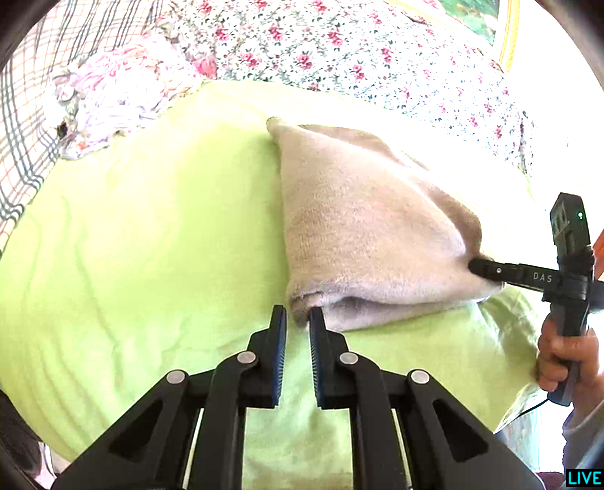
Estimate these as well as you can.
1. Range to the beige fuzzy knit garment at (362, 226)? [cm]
16.9 cm
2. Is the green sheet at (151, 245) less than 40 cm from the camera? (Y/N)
Y
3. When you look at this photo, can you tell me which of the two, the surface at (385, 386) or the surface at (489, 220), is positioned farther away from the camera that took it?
The surface at (489, 220)
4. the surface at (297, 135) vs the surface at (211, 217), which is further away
The surface at (297, 135)
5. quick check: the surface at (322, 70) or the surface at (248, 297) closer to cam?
The surface at (248, 297)
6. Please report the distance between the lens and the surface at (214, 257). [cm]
18.5 cm
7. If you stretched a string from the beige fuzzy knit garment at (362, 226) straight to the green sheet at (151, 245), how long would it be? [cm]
18.0 cm
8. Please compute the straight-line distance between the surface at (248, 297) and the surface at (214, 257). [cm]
4.9 cm
